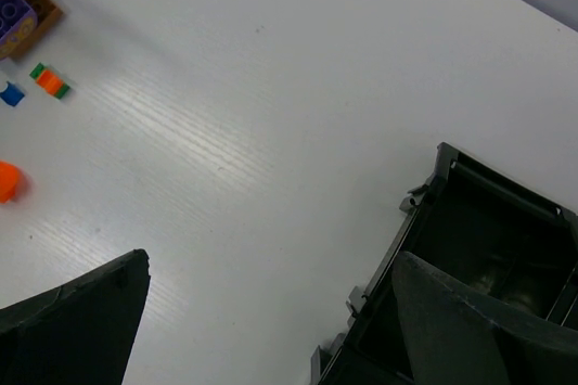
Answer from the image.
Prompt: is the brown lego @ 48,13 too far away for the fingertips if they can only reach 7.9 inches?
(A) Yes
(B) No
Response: (A)

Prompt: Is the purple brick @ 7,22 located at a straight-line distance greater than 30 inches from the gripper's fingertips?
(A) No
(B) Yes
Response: (A)

